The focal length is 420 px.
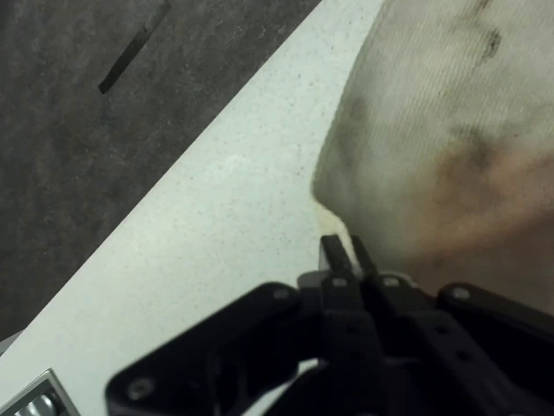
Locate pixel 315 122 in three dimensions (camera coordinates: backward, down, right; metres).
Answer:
(-0.270, -0.054, 0.024)

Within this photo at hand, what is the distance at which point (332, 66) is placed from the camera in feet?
0.83

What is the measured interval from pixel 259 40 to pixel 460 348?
118.3 centimetres

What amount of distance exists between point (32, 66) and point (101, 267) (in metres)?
1.61

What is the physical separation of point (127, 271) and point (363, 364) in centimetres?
37.8

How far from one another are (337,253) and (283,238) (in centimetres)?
16.2

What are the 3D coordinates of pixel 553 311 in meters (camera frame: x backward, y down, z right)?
(-0.202, 0.048, 0.128)

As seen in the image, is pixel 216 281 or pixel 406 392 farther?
pixel 216 281

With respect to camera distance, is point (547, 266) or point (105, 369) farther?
point (105, 369)

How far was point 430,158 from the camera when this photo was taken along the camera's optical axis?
0.21 metres

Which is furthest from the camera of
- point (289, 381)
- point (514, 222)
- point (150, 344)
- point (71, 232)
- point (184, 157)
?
point (71, 232)

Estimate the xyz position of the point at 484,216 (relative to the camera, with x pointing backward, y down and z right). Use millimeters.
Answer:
(-204, 4, 98)

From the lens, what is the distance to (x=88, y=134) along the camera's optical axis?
1.63 meters

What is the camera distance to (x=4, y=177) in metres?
2.05

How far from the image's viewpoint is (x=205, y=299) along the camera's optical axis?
1.239 ft

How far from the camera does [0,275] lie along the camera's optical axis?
2.40 metres

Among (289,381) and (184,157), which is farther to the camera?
(184,157)

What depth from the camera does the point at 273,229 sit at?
12.31 inches

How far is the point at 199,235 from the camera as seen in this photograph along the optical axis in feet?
1.16

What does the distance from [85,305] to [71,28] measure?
137.8 cm

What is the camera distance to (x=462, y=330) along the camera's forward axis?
9.9 centimetres

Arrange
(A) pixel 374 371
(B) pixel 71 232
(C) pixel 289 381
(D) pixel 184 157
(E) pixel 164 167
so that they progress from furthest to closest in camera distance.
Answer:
1. (B) pixel 71 232
2. (E) pixel 164 167
3. (D) pixel 184 157
4. (C) pixel 289 381
5. (A) pixel 374 371

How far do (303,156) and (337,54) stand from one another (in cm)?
6.7
